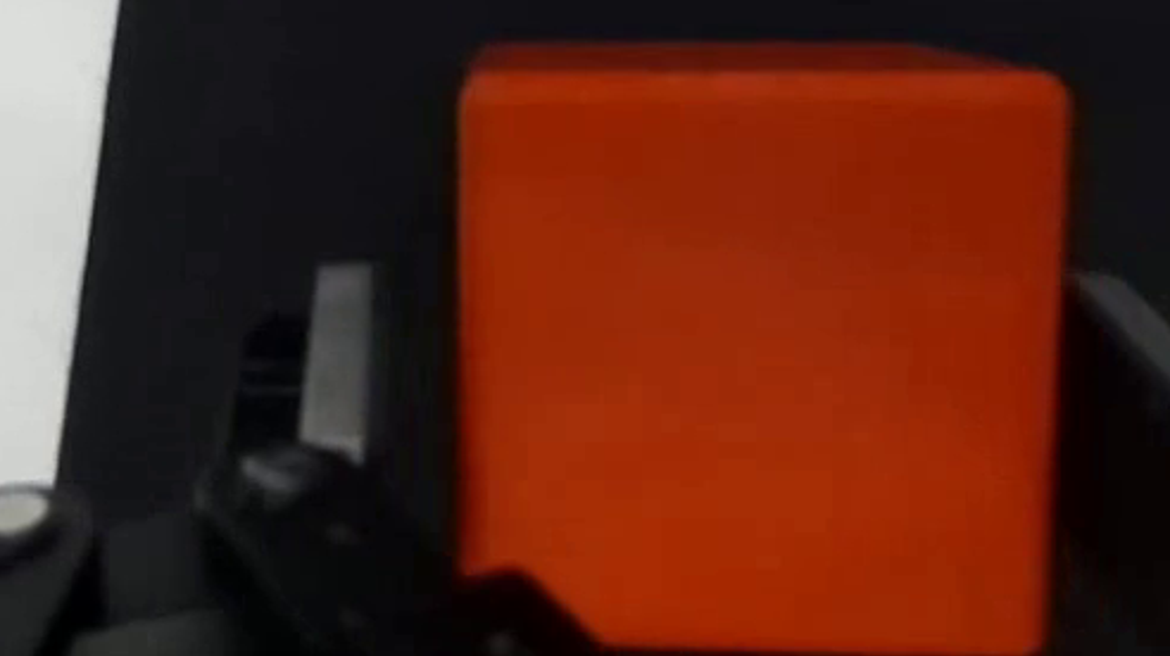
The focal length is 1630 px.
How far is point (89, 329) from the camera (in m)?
0.194
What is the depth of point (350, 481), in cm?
11.9
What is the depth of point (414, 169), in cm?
18.8
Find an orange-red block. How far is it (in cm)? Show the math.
Pixel: (757, 212)
Edge pixels: (459, 338), (1053, 355)
Apparent span = sqrt((1053 - 459)^2 + (355 - 338)^2) = 594 px
Physical span ≈ 4.9 cm
Depth = focal length * physical span / apparent span = 1630 * 4.9 / 594 = 13.4 cm
